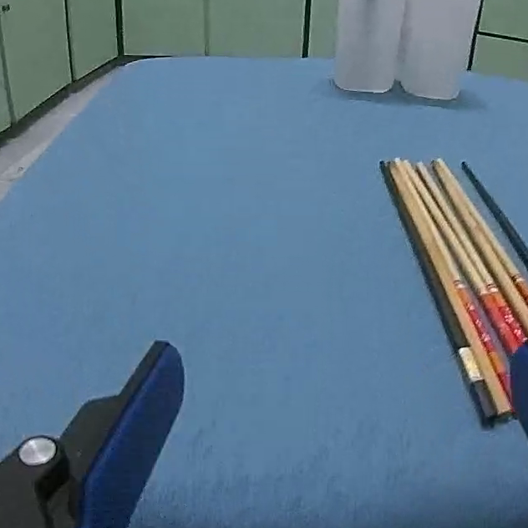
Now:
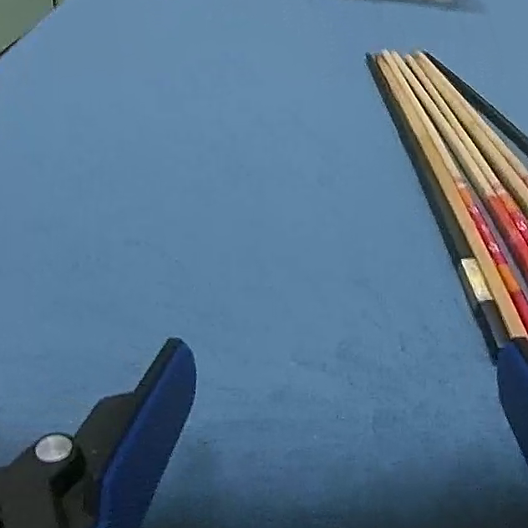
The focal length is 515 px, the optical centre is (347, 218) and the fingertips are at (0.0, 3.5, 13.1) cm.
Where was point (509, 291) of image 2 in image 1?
[496, 373]
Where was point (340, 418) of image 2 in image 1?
[344, 470]
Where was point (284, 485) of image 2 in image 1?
[291, 523]
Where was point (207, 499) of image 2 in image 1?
out of view
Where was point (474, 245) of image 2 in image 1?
[469, 336]
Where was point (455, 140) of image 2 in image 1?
[457, 245]
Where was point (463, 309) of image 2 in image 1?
[459, 387]
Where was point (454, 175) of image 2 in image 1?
[455, 276]
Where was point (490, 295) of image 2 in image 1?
[481, 376]
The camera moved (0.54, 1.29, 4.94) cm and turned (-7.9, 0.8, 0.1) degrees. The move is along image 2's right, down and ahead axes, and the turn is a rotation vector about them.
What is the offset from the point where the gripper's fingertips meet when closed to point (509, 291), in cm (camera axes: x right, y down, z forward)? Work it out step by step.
In image 1: (496, 373)
Lens distortion: too large to triangulate
Depth: about 17.9 cm
Right of the camera: about 5.9 cm
Down from the camera: about 2.6 cm
Offset = (right, down, depth) - fingertips = (5.9, 2.6, 17.9) - (0.0, 3.5, 13.1) = (5.9, -0.9, 4.8) cm
Between the fingers? no
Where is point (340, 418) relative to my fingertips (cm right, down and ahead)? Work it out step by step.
In image 1: (344, 470)
Lens distortion: too large to triangulate
Depth: about 14.3 cm
Right of the camera: about -0.2 cm
Down from the camera: about 5.8 cm
Offset = (right, down, depth) - fingertips = (-0.2, 5.8, 14.3) - (0.0, 3.5, 13.1) = (-0.2, 2.3, 1.2) cm
Between the fingers? no
